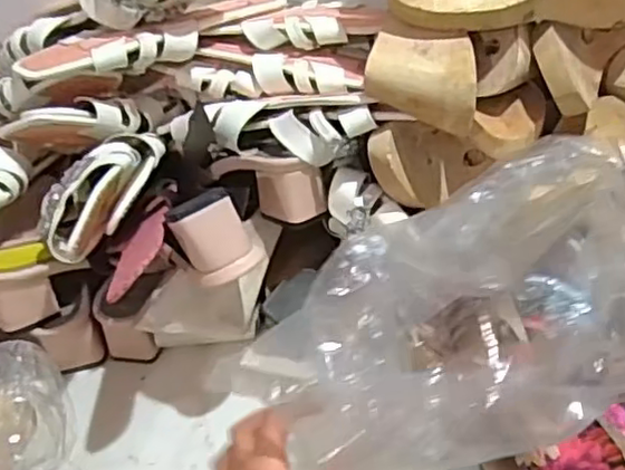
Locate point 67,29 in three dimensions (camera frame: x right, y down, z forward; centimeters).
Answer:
(-21.4, -18.3, 71.1)

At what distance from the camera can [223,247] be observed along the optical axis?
56.2 centimetres

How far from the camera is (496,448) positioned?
1.738 ft

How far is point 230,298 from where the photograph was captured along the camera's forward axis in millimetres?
647

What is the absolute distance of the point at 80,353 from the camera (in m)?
0.695

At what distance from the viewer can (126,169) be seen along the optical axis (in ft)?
2.047

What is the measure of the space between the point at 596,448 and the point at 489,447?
93mm

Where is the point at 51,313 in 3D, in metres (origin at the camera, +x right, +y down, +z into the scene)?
(-0.224, 0.073, 0.674)

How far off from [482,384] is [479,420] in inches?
1.15

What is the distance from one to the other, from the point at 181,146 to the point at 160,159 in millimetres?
22

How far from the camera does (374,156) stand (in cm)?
57.1

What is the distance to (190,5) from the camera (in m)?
0.709

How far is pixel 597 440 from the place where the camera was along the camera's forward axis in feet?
1.773

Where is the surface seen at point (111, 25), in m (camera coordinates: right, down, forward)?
(-0.168, -0.181, 0.676)

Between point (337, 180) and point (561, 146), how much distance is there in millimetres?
200

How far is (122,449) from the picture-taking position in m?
0.656
